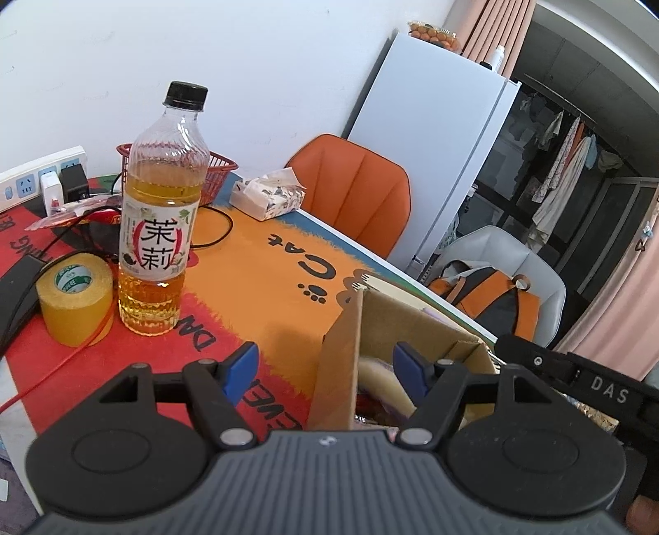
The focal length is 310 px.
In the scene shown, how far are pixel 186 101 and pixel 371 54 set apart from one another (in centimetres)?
110.0

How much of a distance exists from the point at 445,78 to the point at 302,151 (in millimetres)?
619

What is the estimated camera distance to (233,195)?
0.552 metres

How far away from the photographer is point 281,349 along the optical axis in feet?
1.057

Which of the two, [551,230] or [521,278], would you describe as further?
[551,230]

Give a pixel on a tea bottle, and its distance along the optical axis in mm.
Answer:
[159, 231], 201 mm

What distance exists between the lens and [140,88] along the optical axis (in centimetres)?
42.1

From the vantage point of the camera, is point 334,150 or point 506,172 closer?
point 334,150

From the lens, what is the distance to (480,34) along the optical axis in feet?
3.578

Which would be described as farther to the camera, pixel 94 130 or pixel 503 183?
pixel 503 183

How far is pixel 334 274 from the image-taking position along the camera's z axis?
0.507 metres

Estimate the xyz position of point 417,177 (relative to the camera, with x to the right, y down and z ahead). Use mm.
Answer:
(341, -372, 1097)

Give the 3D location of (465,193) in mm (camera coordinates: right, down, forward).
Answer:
(518, -307, 1046)

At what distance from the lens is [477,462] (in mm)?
48

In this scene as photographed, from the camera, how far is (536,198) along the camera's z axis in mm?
2013

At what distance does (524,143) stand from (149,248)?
3.695m

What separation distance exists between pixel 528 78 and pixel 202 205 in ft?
10.031

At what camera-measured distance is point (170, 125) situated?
0.177 meters

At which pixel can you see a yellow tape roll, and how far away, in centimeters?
[76,296], 19.1 centimeters
